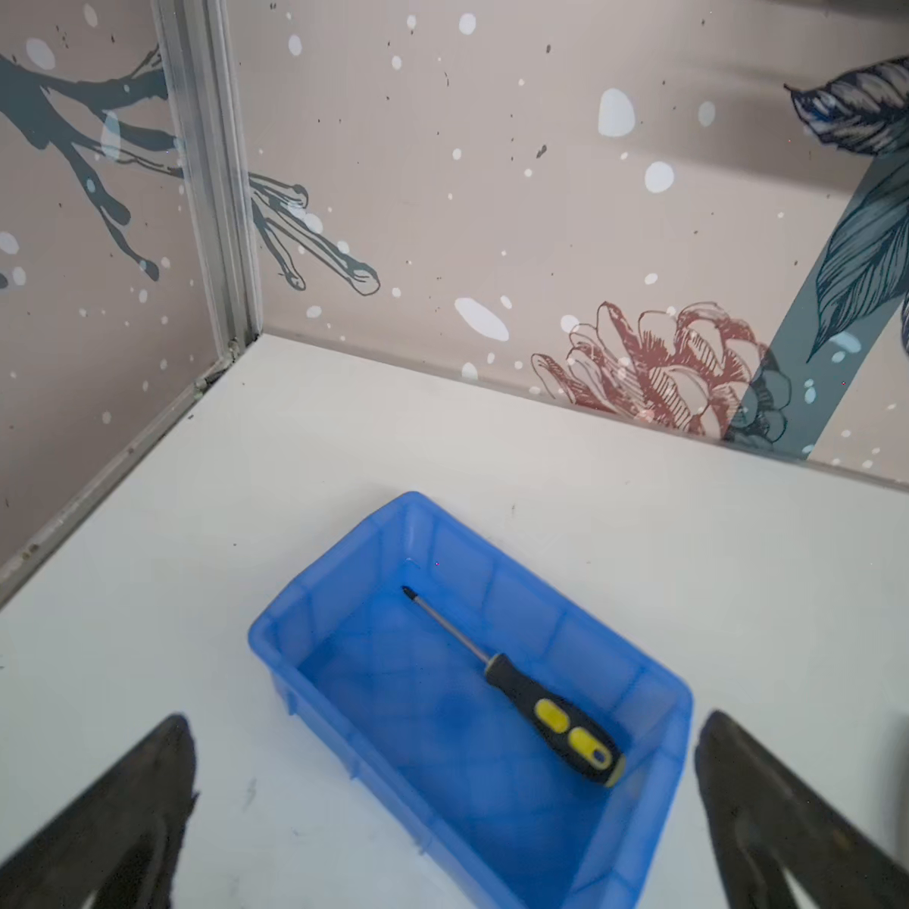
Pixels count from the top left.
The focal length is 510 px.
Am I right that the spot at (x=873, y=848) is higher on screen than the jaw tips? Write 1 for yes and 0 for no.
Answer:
0.
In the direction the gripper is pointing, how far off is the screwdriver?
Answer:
For the fingertips to be even with the screwdriver, the arm must advance 0.111 m.
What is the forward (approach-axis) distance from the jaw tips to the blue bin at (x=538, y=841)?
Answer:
For the fingertips to be even with the blue bin, the arm must advance 0.080 m.
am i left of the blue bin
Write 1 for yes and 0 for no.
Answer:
1
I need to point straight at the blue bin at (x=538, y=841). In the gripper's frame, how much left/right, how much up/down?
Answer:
Aligning the claw with the blue bin at (x=538, y=841) in the end effector's frame takes 0.048 m right and 0.189 m down.
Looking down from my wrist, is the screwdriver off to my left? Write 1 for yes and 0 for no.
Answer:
0
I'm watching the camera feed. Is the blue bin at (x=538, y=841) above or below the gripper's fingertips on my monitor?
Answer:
In the camera image, the blue bin at (x=538, y=841) is below the gripper's fingertips.
